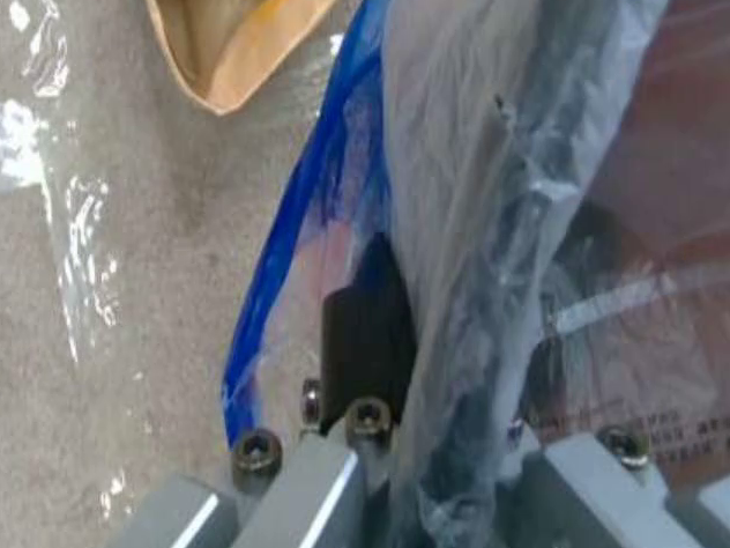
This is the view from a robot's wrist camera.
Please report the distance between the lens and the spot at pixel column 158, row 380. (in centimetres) 39.2
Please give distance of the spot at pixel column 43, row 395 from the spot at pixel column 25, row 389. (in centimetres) 1.1
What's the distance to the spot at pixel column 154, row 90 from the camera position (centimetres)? 38.0
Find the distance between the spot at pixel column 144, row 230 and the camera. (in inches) 15.1
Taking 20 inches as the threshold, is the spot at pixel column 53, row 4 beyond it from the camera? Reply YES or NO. NO
